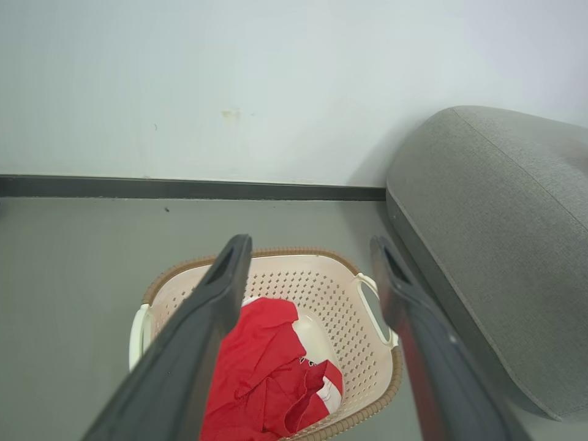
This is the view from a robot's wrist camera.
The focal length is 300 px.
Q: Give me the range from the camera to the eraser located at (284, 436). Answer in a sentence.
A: The camera can't see the eraser from here.
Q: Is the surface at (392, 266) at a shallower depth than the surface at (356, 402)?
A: yes
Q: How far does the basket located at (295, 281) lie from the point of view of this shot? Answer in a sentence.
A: Its depth is about 48 cm.
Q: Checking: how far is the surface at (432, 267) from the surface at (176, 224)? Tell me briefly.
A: Close to 52 cm.
